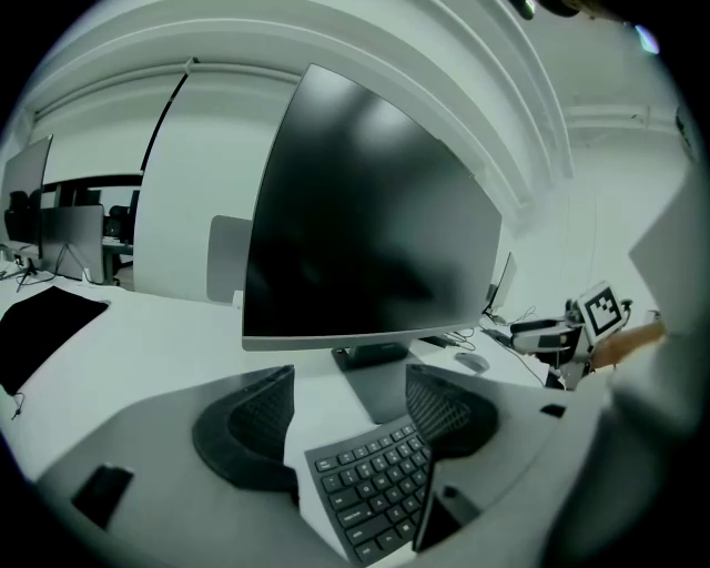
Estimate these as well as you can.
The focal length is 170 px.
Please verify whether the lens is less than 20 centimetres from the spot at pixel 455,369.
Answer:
No
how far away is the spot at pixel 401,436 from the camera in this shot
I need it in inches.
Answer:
Estimated at 6.8 inches.
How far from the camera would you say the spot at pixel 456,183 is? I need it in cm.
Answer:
23.9 centimetres from the camera.
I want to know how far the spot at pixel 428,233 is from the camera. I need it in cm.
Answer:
I'd estimate 22.9 centimetres.
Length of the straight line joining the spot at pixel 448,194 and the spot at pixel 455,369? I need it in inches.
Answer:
About 16.6 inches.
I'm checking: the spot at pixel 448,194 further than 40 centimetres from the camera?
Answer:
No
